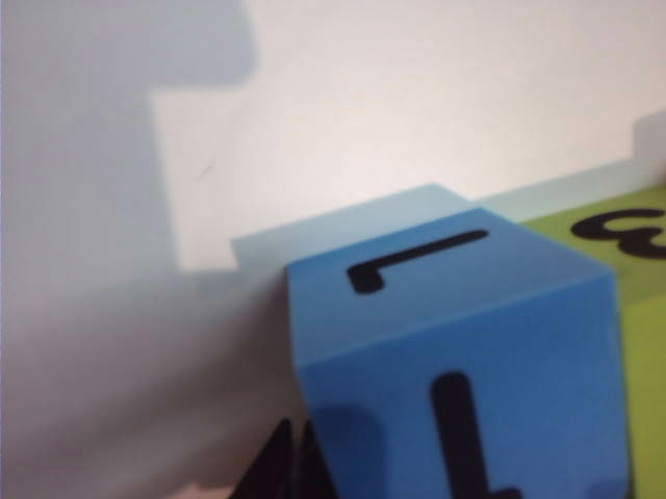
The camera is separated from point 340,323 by 3.1 in.
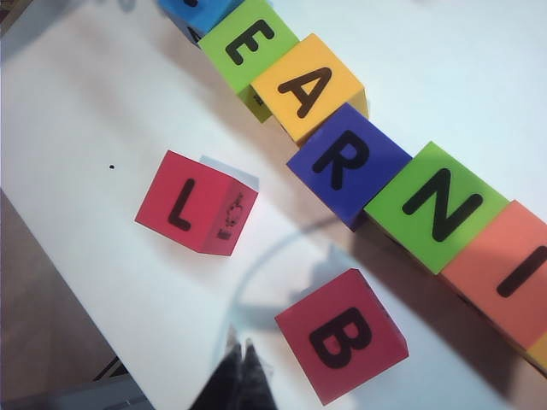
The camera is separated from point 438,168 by 7.9 in.
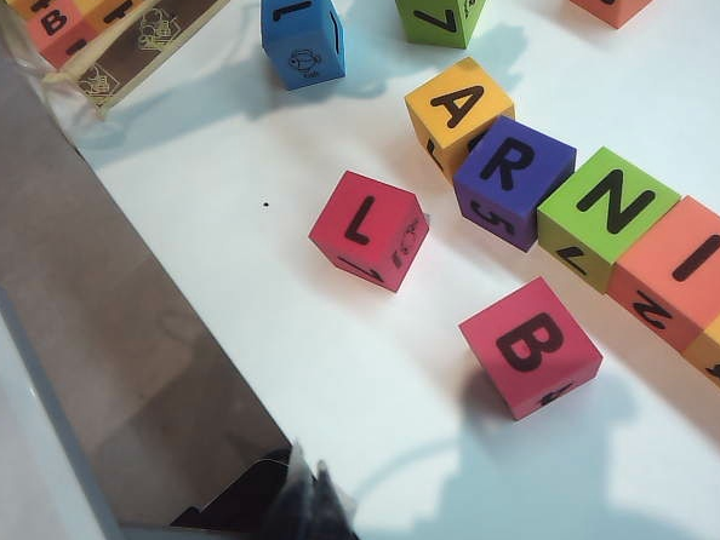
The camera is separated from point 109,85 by 19.6 in.
